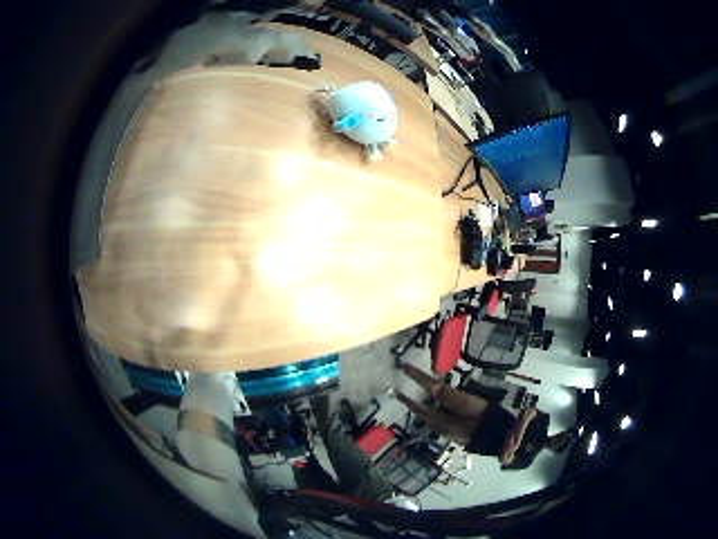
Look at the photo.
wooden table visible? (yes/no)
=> Yes.
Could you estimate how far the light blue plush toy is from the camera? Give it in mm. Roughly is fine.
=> 205 mm.
